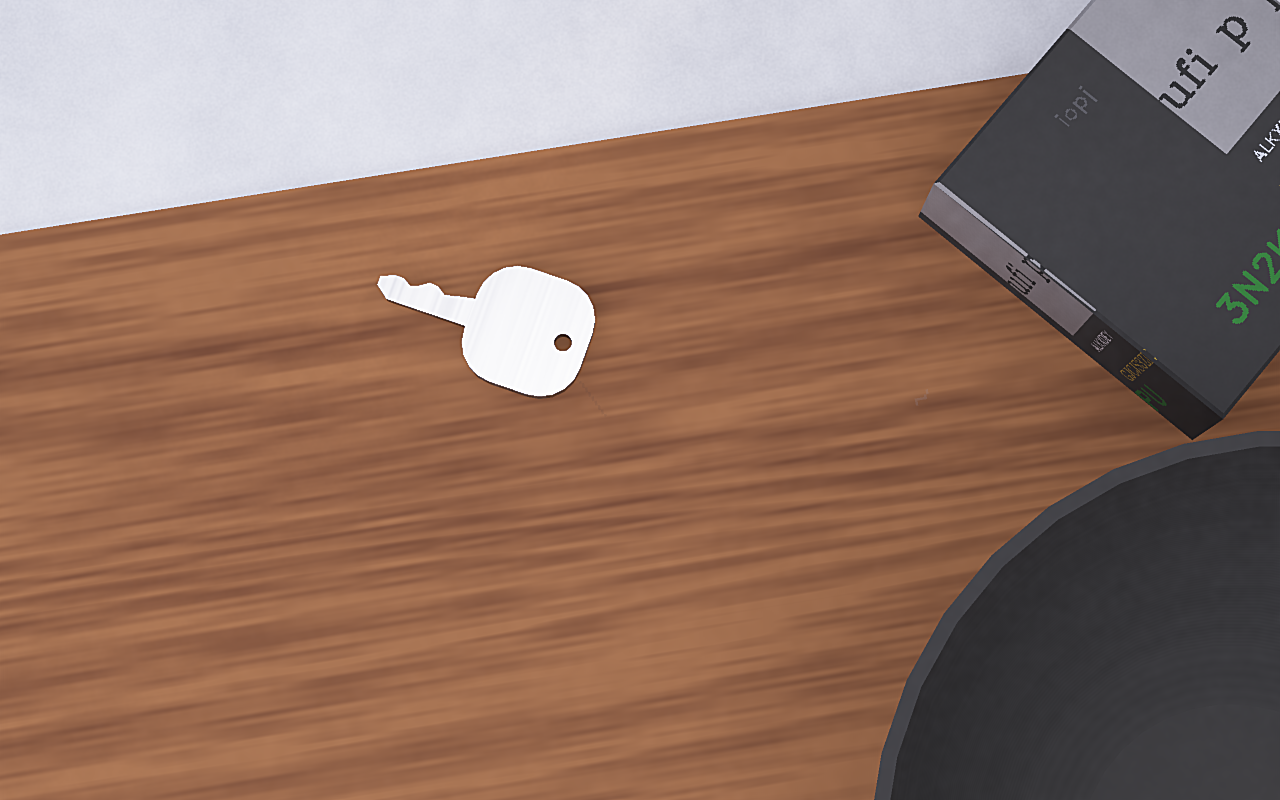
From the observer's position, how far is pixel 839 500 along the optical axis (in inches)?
20.40

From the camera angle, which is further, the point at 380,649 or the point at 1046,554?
the point at 380,649

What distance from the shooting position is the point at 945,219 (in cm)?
51.6

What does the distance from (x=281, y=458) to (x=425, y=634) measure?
0.162 feet

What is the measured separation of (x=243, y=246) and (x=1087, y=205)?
18.2 centimetres

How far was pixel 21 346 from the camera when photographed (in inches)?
20.62

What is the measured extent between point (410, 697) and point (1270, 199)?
0.209 m

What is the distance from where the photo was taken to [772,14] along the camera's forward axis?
539mm

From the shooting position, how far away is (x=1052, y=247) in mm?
498

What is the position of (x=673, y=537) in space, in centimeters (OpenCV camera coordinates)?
(0.7, 3.0, 51.7)

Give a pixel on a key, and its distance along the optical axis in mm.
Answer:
[512, 327], 521 mm

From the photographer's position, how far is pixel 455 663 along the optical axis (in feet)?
1.680

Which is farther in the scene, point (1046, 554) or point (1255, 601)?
point (1255, 601)

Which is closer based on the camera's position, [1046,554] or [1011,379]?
[1046,554]

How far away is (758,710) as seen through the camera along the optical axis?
510 mm

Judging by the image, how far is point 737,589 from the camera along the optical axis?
1.689 feet

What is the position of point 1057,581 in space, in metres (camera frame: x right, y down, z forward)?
(0.084, 0.036, 0.482)
